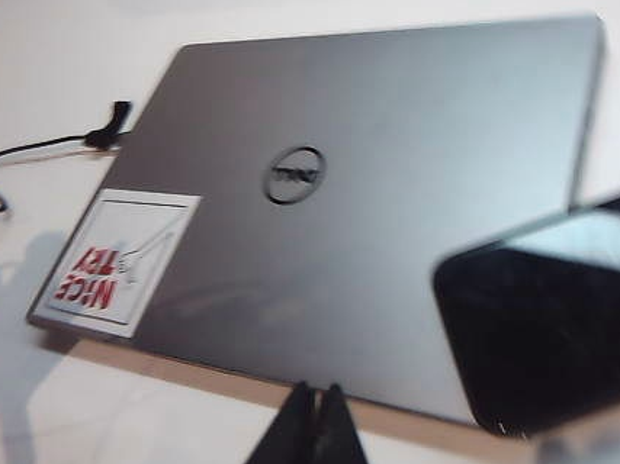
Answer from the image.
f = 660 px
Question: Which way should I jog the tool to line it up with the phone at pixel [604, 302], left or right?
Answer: Right.

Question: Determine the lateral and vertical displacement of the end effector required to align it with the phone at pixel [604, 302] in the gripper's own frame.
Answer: Right 9.6 centimetres and down 10.9 centimetres.

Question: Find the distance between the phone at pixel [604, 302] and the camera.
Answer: Approximately 26.8 centimetres.

